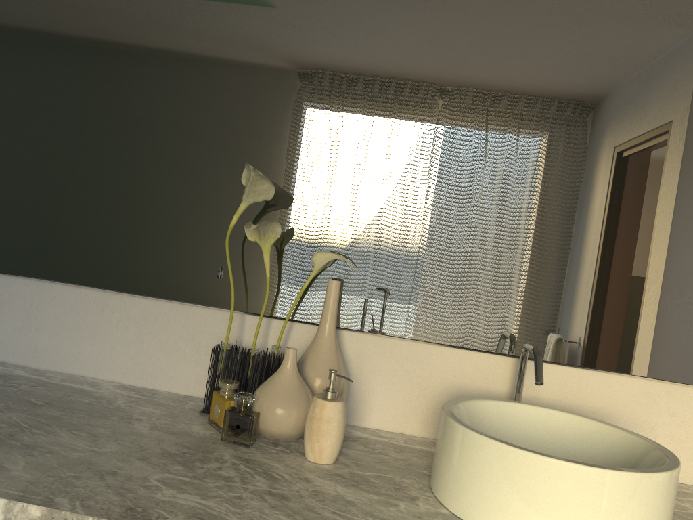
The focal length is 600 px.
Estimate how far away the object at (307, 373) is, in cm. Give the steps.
Edge pixels: (339, 304), (258, 428)
Real span ≈ 28.8 cm
Apparent span = sqrt((339 - 258)^2 + (428 - 304)^2) = 148 px
Depth = focal length * real span / apparent span = 600 * 28.8 / 148 = 116.8 cm
